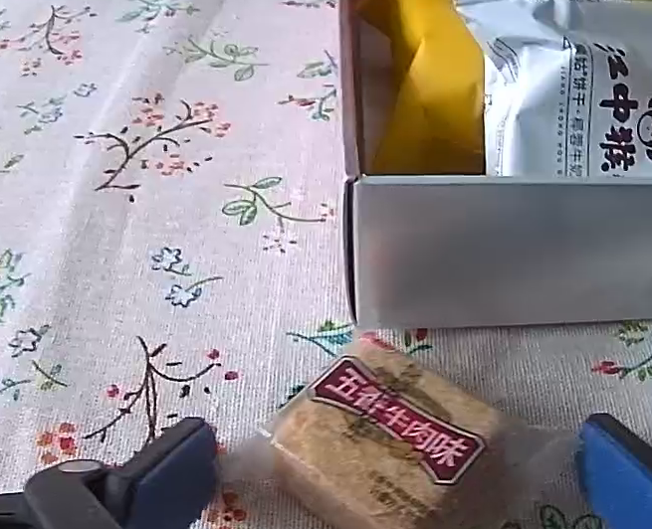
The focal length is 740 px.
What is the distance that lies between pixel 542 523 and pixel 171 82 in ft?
0.67

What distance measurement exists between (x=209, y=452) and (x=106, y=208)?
4.30 inches

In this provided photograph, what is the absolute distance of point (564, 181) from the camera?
0.15m

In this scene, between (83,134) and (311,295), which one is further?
(83,134)

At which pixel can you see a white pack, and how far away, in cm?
[585,87], 15.9 cm

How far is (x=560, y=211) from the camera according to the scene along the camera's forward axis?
0.495 feet

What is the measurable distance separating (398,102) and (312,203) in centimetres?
4.2

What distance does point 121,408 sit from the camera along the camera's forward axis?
173mm

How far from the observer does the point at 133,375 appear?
0.592ft

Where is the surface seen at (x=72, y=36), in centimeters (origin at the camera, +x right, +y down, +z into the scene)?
(-11.5, -10.0, 30.7)

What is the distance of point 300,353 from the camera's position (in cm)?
18.3

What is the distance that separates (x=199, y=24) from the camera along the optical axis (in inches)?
11.86

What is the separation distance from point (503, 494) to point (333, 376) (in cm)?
4.5

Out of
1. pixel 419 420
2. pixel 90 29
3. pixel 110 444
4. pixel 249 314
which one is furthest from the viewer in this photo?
pixel 90 29

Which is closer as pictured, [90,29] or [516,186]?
[516,186]

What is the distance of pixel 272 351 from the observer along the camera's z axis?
0.18 meters

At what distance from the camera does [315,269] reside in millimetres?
202

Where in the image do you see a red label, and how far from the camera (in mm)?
(400,421), 144 mm

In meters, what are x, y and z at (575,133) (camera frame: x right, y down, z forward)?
(0.057, -0.030, 0.163)

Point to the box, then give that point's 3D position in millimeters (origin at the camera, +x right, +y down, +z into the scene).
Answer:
[600, 251], at (62, -3, 159)
